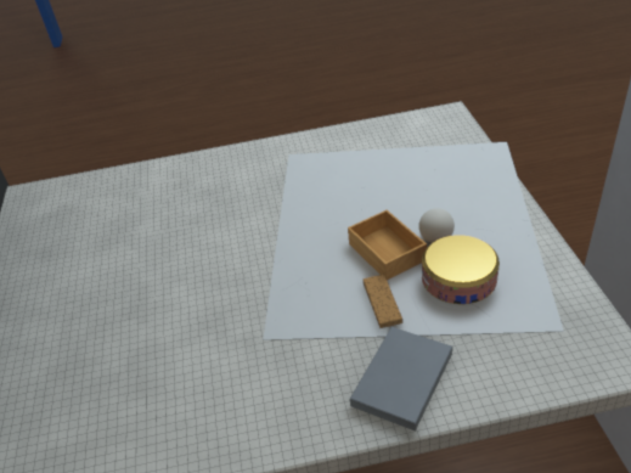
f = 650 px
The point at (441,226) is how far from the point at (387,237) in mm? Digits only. 75
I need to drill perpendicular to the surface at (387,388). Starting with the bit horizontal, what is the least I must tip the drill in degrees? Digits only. 90
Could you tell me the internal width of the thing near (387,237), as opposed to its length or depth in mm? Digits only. 53
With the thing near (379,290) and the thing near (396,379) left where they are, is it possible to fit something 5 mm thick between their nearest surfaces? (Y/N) Y
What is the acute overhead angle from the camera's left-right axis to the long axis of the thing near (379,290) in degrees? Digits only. 78
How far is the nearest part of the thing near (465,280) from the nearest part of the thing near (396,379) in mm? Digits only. 64
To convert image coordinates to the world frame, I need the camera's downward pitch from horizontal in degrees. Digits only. 40
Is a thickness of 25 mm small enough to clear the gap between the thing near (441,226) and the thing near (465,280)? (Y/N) N
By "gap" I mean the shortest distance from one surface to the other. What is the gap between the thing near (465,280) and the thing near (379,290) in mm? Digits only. 39
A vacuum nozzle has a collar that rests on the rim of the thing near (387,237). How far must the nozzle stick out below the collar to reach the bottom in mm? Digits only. 24
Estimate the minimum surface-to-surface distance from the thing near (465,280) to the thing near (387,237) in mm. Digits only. 7
